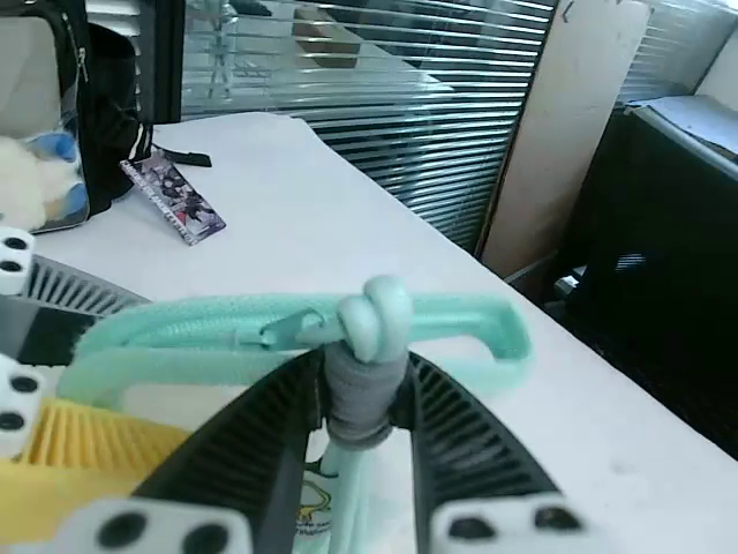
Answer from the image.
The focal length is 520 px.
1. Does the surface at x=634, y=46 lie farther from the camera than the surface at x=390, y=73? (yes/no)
Yes
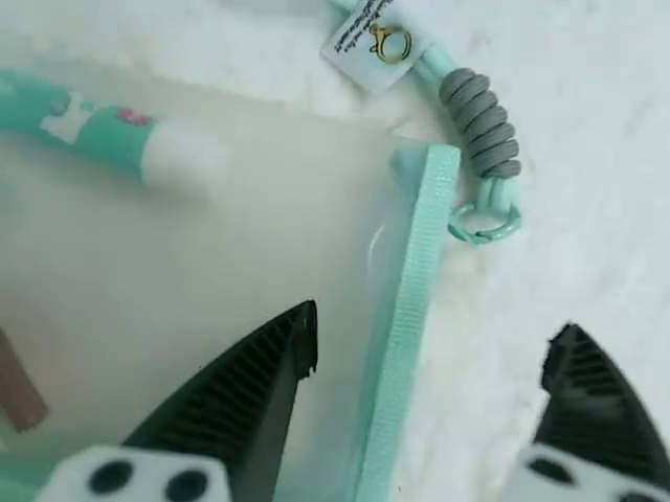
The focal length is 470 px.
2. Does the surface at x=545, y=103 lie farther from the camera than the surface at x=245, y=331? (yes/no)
Yes
